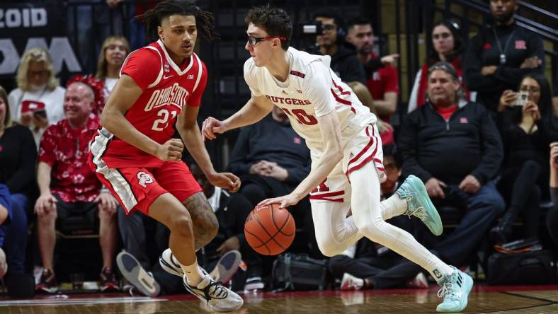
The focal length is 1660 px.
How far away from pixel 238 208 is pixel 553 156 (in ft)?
9.05

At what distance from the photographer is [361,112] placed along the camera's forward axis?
11119 mm

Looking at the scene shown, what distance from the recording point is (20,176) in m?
14.6

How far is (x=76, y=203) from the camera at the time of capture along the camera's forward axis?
14.7m

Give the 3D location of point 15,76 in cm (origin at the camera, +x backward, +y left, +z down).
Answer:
(-1657, 262, -80)

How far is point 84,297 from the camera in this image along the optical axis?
44.3ft

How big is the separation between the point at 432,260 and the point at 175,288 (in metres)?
3.71

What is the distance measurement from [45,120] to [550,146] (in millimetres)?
4749

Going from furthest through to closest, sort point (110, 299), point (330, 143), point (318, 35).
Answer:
1. point (318, 35)
2. point (110, 299)
3. point (330, 143)

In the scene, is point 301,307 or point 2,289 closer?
point 301,307

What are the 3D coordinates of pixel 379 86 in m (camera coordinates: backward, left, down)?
(-16.61, -1.00, -0.70)

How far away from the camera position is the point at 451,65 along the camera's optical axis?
15727 mm

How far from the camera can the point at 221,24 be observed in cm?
1720

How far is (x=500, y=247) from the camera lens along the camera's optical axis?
14225mm

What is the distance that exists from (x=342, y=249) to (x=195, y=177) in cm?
345

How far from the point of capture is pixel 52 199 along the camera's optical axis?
561 inches

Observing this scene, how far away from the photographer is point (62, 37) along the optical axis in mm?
16572

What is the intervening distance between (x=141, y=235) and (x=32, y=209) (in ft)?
3.86

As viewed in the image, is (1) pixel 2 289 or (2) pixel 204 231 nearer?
(2) pixel 204 231

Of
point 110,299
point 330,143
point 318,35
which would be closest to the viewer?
point 330,143

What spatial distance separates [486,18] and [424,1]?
29.3 inches

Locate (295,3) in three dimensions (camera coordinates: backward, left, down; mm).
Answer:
(-17158, -172, -1582)

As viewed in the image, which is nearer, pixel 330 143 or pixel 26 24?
pixel 330 143
